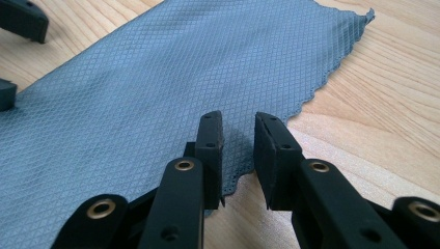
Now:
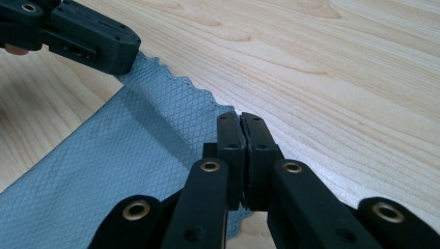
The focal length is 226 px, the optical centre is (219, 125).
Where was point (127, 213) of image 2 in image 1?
on the gripper
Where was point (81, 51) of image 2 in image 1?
moved
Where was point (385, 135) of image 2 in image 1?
[415, 51]
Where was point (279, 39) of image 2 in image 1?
out of view
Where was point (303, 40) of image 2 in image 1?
out of view
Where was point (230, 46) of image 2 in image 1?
out of view
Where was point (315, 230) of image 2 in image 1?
on the gripper
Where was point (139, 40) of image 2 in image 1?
moved
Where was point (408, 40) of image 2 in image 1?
out of view
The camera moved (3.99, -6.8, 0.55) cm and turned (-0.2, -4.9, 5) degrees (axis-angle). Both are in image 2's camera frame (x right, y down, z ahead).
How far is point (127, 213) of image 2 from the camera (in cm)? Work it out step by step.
Match in image 1: it moves with the camera, so can't triangulate
Depth by eye ≈ 5.6 cm
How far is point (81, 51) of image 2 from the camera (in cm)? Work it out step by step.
Match in image 1: it moved, so can't triangulate
Depth by eye ≈ 11.2 cm
